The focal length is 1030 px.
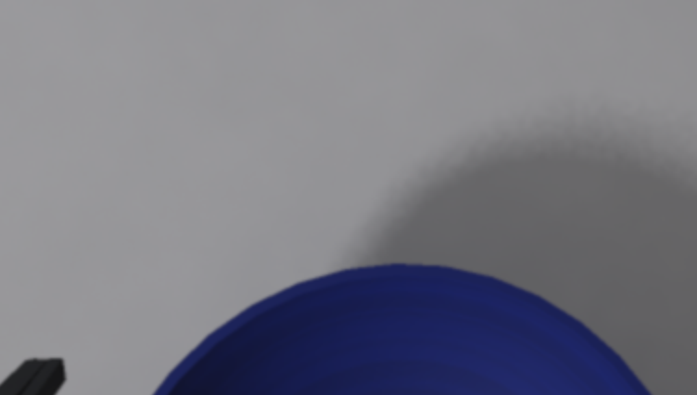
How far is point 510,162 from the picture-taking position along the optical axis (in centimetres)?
31.1

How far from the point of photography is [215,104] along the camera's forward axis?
12.77 inches

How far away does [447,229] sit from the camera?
1.001 ft

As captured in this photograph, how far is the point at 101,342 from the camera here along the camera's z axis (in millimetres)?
301

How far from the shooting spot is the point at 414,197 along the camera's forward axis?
0.309 metres
